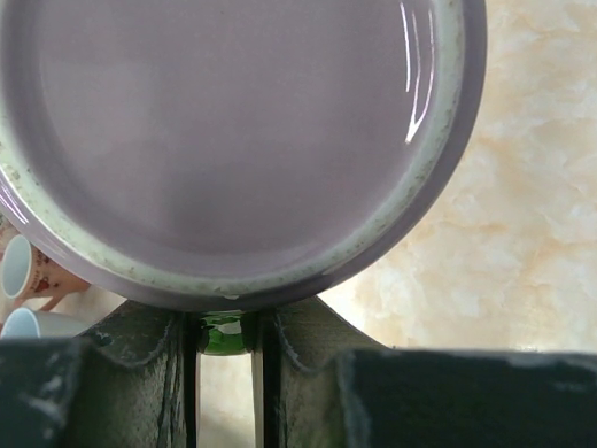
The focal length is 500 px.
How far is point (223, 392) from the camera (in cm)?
42.9
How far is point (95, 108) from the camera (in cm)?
7.3
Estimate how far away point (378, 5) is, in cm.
7.1
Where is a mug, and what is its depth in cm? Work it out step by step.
Position in the image: (32, 275)
Edges: (2, 257), (61, 299)
Size in the image = sqrt((61 - 2)^2 + (299 - 257)^2) = 72 px
Physical size: about 8.1 cm
Depth = focal length * physical size / size in the image = 500 * 8.1 / 72 = 56.2 cm
